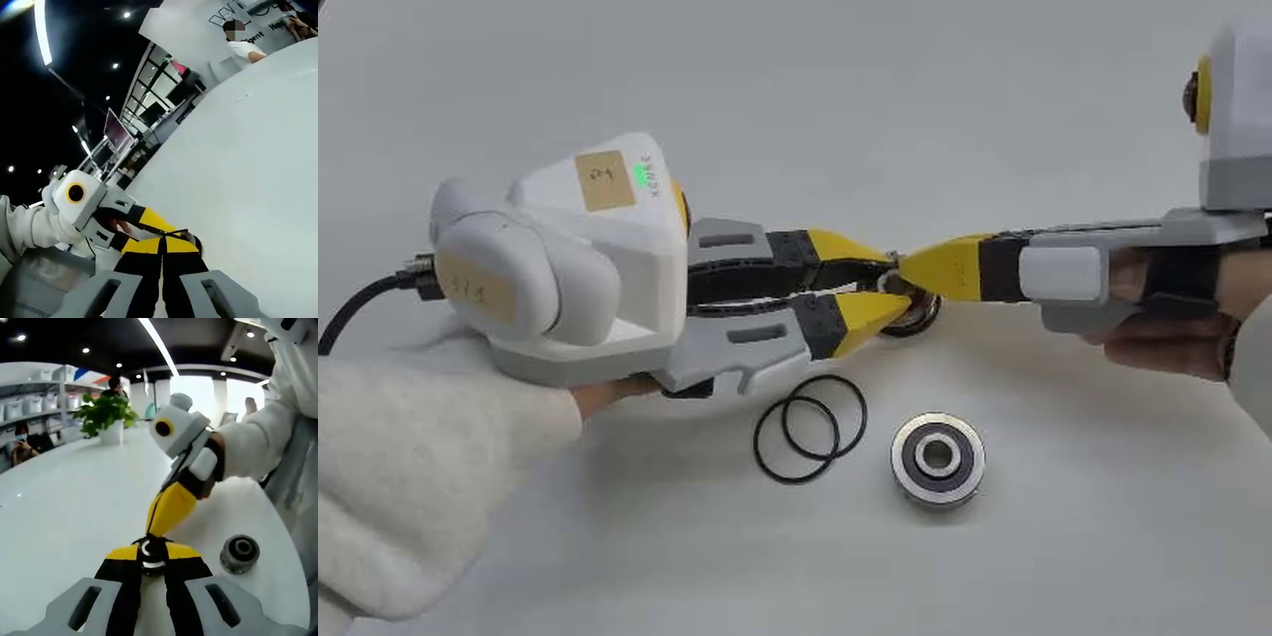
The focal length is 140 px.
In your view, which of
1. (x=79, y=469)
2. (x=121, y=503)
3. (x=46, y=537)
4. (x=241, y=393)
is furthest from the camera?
(x=241, y=393)

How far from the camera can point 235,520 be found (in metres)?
0.169

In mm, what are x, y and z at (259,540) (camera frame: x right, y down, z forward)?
(127, 77, 128)

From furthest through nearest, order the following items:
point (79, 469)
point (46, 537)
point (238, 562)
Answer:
point (79, 469) > point (46, 537) > point (238, 562)

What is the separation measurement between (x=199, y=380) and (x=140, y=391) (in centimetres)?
223.9

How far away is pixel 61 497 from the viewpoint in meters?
0.231

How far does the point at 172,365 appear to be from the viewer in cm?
318.5

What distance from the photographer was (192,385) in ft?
13.713

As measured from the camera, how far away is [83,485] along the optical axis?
11.02 inches

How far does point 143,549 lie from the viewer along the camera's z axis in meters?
0.114

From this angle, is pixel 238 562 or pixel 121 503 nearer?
pixel 238 562

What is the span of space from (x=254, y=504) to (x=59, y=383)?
8.817 feet

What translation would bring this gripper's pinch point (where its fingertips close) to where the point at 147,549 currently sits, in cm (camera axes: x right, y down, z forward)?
(-0.4, 0.4, 0.1)

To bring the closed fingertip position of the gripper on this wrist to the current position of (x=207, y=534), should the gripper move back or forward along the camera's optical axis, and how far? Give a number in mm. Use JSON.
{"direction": "forward", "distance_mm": 37}

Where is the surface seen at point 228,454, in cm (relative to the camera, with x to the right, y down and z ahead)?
(9.8, -3.2, 18.0)

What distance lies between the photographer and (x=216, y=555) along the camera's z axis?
123 mm

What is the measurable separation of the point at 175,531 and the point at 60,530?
159 mm

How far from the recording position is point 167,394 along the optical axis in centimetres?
452.9

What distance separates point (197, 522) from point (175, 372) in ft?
16.802

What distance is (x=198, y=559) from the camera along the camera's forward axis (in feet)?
0.256

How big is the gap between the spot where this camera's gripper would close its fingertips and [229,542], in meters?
0.077

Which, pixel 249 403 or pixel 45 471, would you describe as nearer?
pixel 45 471

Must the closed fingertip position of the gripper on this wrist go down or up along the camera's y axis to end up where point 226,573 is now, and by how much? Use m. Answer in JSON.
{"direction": "down", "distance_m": 0.031}

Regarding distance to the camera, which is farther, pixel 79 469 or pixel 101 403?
pixel 101 403

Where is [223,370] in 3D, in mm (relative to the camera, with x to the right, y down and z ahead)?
(2269, -3589, 3375)

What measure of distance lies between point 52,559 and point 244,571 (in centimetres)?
20.6

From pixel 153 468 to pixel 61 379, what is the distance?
251.5 centimetres
